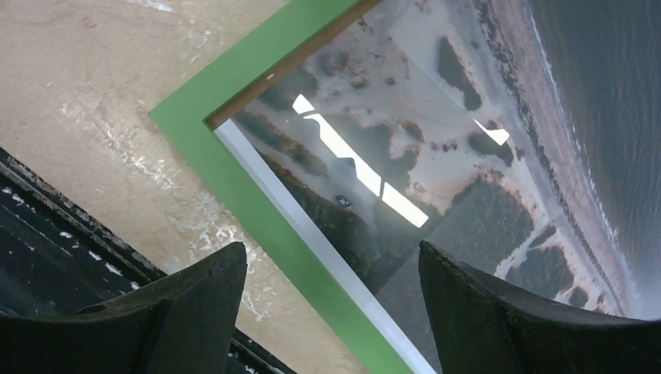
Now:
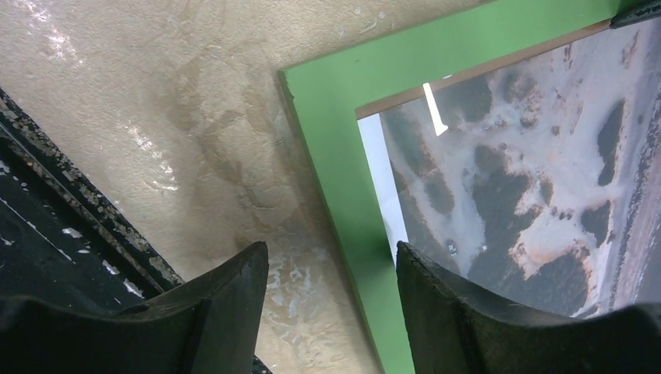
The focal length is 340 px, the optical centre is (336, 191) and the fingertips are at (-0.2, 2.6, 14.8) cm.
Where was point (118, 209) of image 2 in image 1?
[85, 210]
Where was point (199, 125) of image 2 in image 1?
[116, 141]
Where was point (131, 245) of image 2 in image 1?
[102, 235]
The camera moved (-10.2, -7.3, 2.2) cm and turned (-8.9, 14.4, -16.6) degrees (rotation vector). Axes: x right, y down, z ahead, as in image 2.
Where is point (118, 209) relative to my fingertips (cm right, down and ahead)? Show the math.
Match in image 1: (85, 210)
Lens distortion: small
Corrected for the turn = (85, 210) rotated by (8.9, -14.4, 16.6) degrees = (-74, 46)
Shift in x = -74 - 118 = -192 px
Pixels from centre = -74 - 336 = -410 px
Depth = (focal length * move right - pixels from centre * move ahead) / shift = (340 * (-10.2) - (-410) * 2.2) / (-192) = (-3468 - (-902)) / (-192) = -2566 / (-192) = 13.4 cm
Right of the camera = (x - centre x) * depth / focal length = (118 - 336) * 13.4 / 340 = -8.6 cm
Down from the camera = (y - centre y) * depth / focal length = (209 - 191) * 13.4 / 340 = 0.7 cm
Offset = (right, down, depth) - fingertips = (-8.6, 0.7, 13.4) - (-0.2, 2.6, 14.8) = (-8.4, -1.9, -1.4) cm
Between the fingers? no
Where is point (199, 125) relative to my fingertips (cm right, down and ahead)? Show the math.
Match in image 1: (116, 141)
Lens distortion: small
Corrected for the turn = (116, 141) rotated by (8.9, -14.4, 16.6) degrees = (-9, -29)
Shift in x = -9 - 199 = -208 px
Pixels from centre = -9 - 336 = -345 px
Depth = (focal length * move right - pixels from centre * move ahead) / shift = (340 * (-10.2) - (-345) * 2.2) / (-208) = (-3468 - (-759)) / (-208) = -2709 / (-208) = 13.0 cm
Right of the camera = (x - centre x) * depth / focal length = (199 - 336) * 13.0 / 340 = -5.2 cm
Down from the camera = (y - centre y) * depth / focal length = (125 - 191) * 13.0 / 340 = -2.5 cm
Offset = (right, down, depth) - fingertips = (-5.2, -2.5, 13.0) - (-0.2, 2.6, 14.8) = (-5.0, -5.1, -1.8) cm
Between the fingers? no
